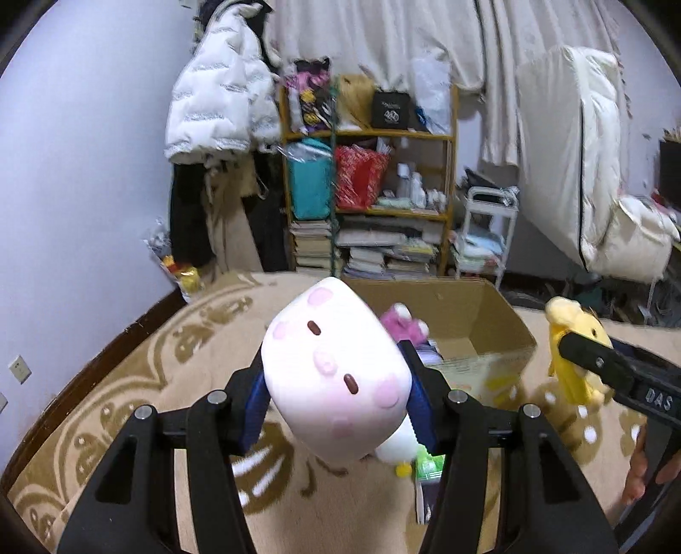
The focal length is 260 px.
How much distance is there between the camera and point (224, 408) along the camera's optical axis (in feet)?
0.23

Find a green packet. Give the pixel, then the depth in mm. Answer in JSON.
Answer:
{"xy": [430, 462], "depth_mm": 200}

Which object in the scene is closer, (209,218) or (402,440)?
(402,440)

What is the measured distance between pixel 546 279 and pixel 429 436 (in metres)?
1.66

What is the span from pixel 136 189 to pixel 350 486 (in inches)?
49.67

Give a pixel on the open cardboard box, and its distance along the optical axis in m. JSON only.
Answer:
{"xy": [481, 315], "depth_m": 0.350}

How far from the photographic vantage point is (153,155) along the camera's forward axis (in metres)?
0.89

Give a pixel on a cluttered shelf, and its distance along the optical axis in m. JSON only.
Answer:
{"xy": [370, 200], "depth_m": 1.036}

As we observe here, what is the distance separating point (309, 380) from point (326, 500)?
0.22 meters

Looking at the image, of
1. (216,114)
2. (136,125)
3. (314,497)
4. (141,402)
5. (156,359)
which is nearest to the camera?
(314,497)

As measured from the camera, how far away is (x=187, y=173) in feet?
2.82

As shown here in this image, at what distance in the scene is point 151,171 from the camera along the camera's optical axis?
2.967 ft

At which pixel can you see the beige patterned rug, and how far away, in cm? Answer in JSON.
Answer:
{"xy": [149, 375], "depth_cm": 32.7}

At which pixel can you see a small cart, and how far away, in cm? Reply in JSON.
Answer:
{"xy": [485, 230], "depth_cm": 98.8}

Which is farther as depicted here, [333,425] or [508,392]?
[508,392]

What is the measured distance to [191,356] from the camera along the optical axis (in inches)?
14.82

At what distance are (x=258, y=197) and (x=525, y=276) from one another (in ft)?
4.92

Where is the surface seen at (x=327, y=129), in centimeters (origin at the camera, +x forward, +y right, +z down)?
(94.6, -4.0, -60.2)

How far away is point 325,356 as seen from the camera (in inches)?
3.47

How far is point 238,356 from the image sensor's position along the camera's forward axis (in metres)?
0.36

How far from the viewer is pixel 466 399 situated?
7.0 cm

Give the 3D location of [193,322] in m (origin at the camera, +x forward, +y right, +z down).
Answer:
(0.453, -0.279, 0.086)

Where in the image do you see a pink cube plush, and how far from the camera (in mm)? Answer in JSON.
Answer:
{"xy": [334, 375], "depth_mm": 84}
